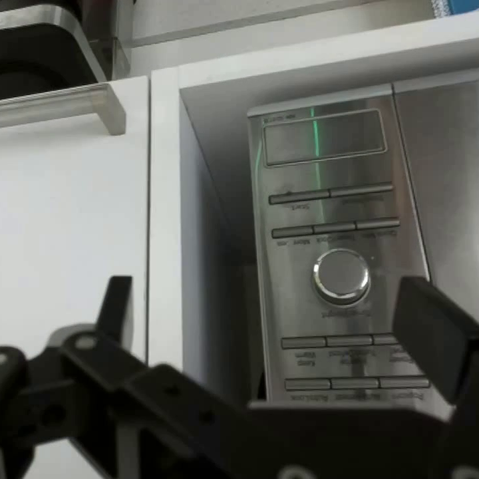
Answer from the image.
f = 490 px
the on-screen vertical direction for getting the round knob to the bar handle is up
In the image, the round knob is, relative to the bar handle, on the right.
